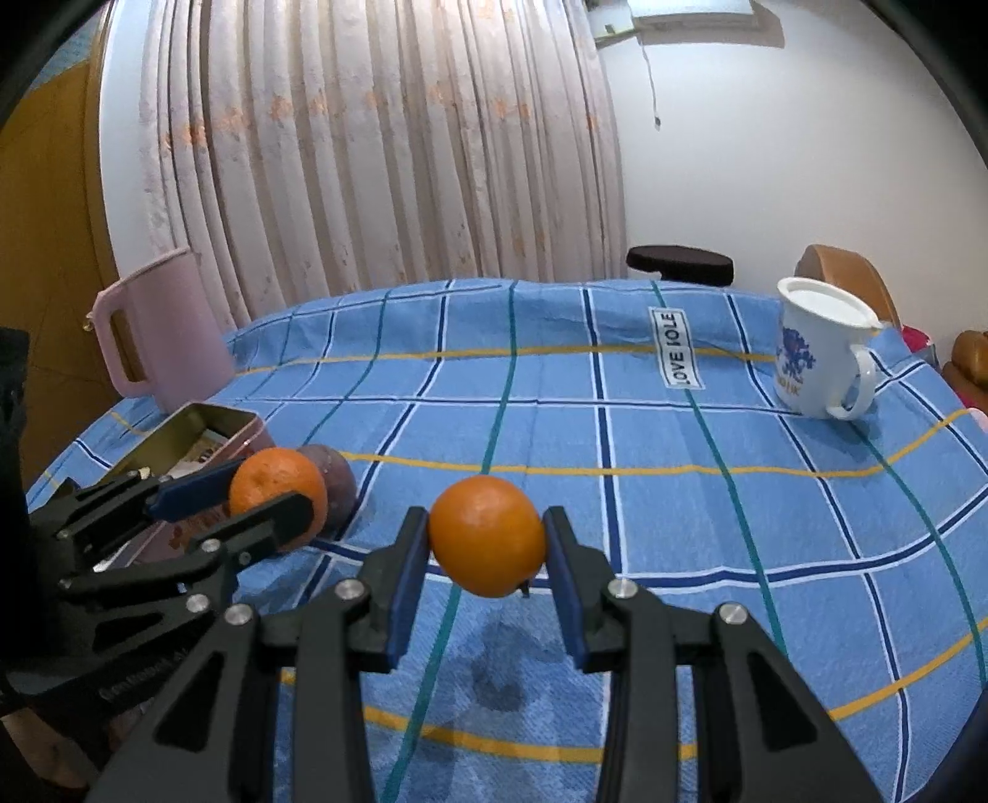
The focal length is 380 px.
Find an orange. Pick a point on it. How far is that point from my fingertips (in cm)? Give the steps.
Where the fingertips would meet: at (485, 527), depth ≈ 12.9 cm
Orange: at (485, 528), depth ≈ 10.4 cm
Forward = object depth - fingertip depth = 10.4 - 12.9 = -2.5 cm
Right of the fingertips ≈ 0.0 cm
Down from the fingertips ≈ -0.7 cm
Straight-line distance = √(forward² + right² + down²) = √((-2.5)² + 0.0² + (-0.7)²) = 2.6 cm
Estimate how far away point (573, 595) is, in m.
0.08
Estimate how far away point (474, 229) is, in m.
1.40
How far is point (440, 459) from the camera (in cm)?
25.2
